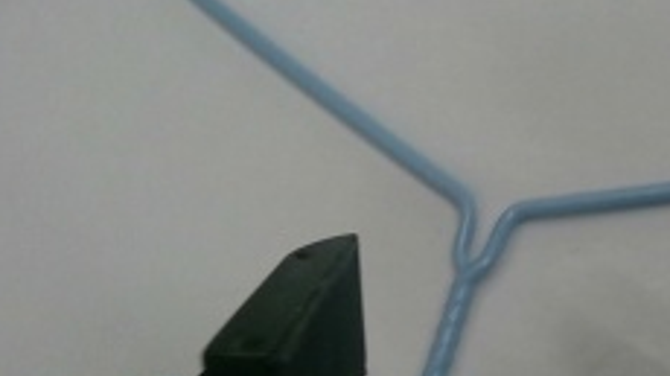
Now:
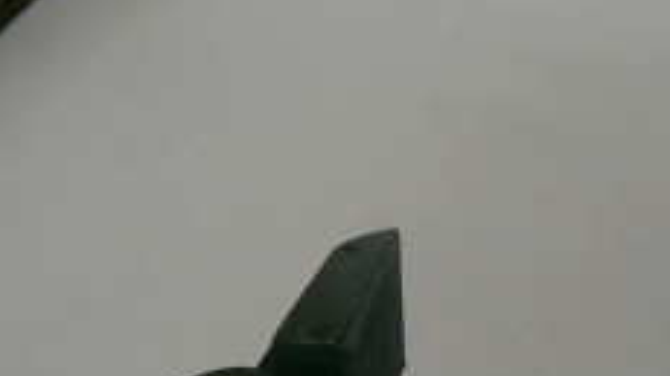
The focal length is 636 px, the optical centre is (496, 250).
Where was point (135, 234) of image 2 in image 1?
[241, 54]
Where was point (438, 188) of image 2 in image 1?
[625, 73]
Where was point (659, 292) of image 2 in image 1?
out of view
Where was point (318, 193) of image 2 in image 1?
[473, 50]
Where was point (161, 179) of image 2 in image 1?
out of view
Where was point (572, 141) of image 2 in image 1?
out of view
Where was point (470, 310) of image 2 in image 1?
[649, 228]
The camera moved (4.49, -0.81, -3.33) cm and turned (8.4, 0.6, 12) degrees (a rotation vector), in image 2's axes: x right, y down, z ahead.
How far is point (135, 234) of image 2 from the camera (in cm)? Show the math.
Same point in image 1: (241, 54)
Lens distortion: small
Corrected for the turn = (241, 54) rotated by (-8.4, -0.6, -12) degrees = (215, 207)
Parallax in x = 215 − 135 = 80 px
Pixels from centre = 215 − 496 = -281 px
Depth = (focal length × move right − pixels from centre × move ahead) ÷ parallax = (636 × 4.49 − (-281) × (-3.33)) ÷ 80 = (2855.64 − 935.73) ÷ 80 = 1919.91 ÷ 80 = 24.0 cm
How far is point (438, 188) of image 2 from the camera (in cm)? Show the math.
Same point in image 1: (625, 73)
Lens distortion: small
Corrected for the turn = (625, 73) rotated by (-8.4, -0.6, -12) degrees = (585, 149)
Parallax in x = 585 − 438 = 147 px
Pixels from centre = 585 − 496 = 89 px
Depth = (focal length × move right − pixels from centre × move ahead) ÷ parallax = (636 × 4.49 − 89 × (-3.33)) ÷ 147 = (2855.64 − (-296.37)) ÷ 147 = 3152.01 ÷ 147 = 21.4 cm
